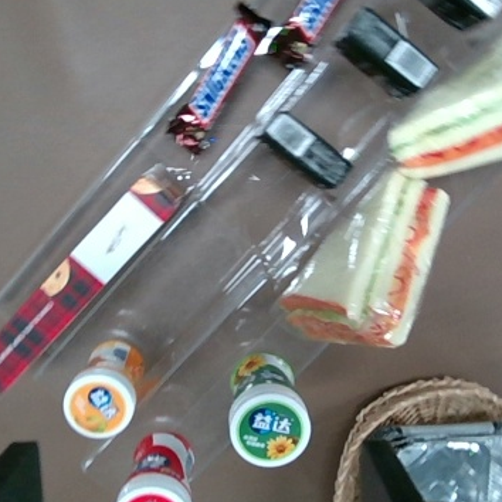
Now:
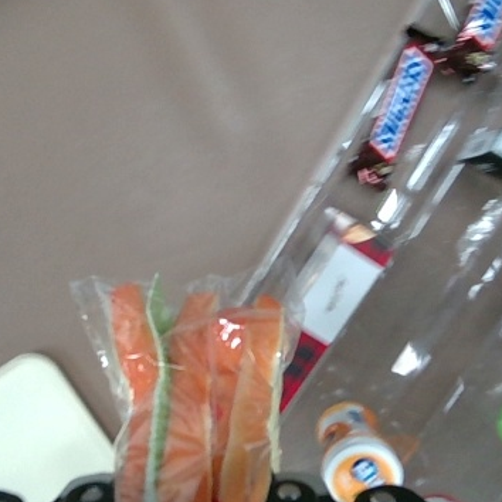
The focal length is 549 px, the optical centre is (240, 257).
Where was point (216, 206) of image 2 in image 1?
[44, 139]
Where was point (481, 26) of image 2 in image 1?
[307, 18]
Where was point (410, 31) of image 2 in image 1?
[242, 8]
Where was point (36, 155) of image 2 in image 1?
out of view
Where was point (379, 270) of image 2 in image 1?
[160, 223]
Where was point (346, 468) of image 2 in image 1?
[84, 393]
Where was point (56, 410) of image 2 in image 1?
out of view
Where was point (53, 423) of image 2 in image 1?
out of view
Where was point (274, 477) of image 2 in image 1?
on the gripper
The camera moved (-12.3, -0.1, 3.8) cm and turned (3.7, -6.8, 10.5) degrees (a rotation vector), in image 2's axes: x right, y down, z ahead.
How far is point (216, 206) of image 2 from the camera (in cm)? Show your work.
In image 1: (44, 139)
Lens distortion: small
Without the rotation = (44, 139) rotated by (-3.7, 6.8, -10.5) degrees = (102, 209)
Disparity in x = 102 - 216 = -114 px
Pixels from centre = 102 - 240 = -138 px
Depth = (focal length * move right - pixels from centre * move ahead) / disparity = (549 * (-12.3) - (-138) * 3.8) / (-114) = (-6752.7 - (-524.4)) / (-114) = -6228.3 / (-114) = 54.6 cm
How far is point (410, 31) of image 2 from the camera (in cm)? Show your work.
In image 1: (242, 8)
Lens distortion: small
Without the rotation = (242, 8) rotated by (-3.7, 6.8, -10.5) degrees = (265, 47)
Disparity in x = 265 - 410 = -145 px
Pixels from centre = 265 - 240 = 25 px
Depth = (focal length * move right - pixels from centre * move ahead) / disparity = (549 * (-12.3) - 25 * 3.8) / (-145) = (-6752.7 - 95) / (-145) = -6847.7 / (-145) = 47.2 cm
